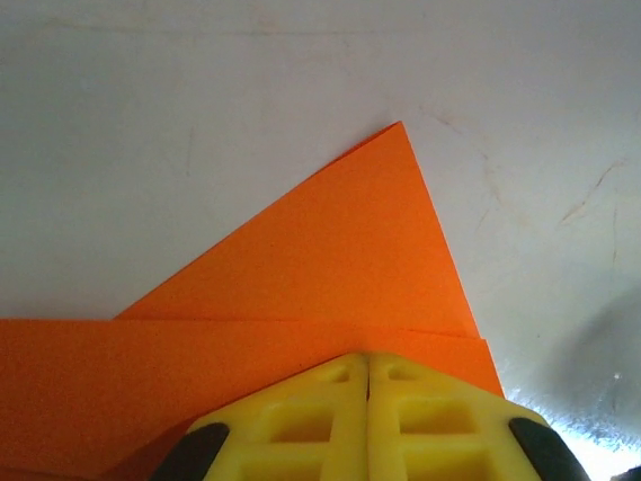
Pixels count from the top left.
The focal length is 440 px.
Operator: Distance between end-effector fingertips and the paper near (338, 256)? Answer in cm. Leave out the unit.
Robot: 2.8
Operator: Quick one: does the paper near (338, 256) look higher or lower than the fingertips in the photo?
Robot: higher
